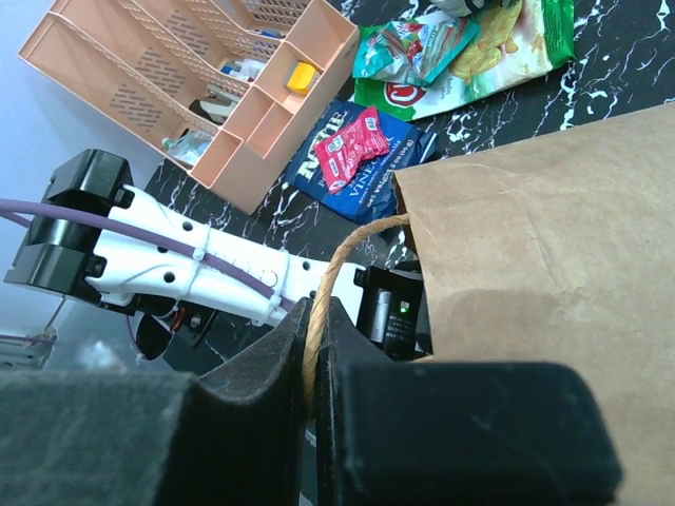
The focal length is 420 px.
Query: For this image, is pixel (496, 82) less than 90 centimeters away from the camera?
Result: Yes.
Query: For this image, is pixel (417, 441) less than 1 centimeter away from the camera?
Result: No.
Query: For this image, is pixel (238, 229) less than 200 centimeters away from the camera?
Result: Yes.
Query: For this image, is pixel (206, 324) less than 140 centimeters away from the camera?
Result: Yes.
